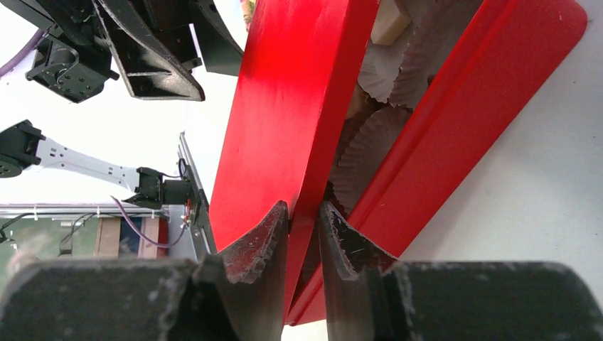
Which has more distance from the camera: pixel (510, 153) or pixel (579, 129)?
Pixel (510, 153).
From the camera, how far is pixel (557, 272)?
0.033 metres.
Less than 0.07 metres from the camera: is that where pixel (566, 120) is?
No.
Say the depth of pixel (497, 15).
0.106 metres.
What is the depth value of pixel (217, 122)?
0.628 metres.
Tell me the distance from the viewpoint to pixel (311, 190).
0.129 metres.
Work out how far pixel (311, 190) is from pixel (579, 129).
0.121 metres.
